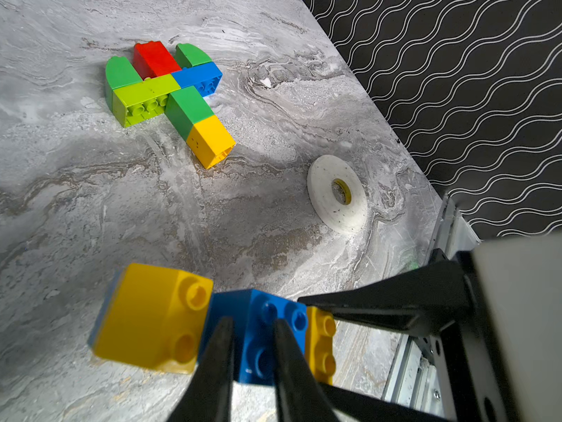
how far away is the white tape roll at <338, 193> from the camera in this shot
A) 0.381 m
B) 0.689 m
A) 0.381 m
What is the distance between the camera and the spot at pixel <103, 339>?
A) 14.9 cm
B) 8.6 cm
B) 8.6 cm
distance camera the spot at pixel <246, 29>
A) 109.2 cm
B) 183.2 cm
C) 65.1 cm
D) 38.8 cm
D) 38.8 cm
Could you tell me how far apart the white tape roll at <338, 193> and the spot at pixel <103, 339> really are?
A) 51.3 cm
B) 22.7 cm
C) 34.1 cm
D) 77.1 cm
C) 34.1 cm
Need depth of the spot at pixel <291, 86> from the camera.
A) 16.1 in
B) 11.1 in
A) 16.1 in
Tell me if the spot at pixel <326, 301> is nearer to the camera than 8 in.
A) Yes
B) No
A) Yes
